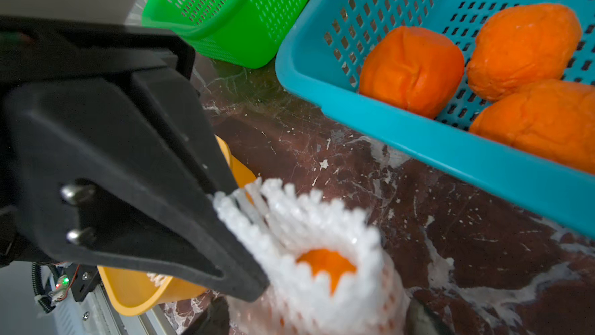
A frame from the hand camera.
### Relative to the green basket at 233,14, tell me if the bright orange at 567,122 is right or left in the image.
right

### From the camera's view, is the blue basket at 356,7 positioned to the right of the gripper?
yes

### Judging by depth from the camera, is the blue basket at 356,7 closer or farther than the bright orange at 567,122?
farther

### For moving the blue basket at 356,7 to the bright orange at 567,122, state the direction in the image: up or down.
down

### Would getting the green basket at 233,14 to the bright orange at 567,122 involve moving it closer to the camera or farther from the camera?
closer

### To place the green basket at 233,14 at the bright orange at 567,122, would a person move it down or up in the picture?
down

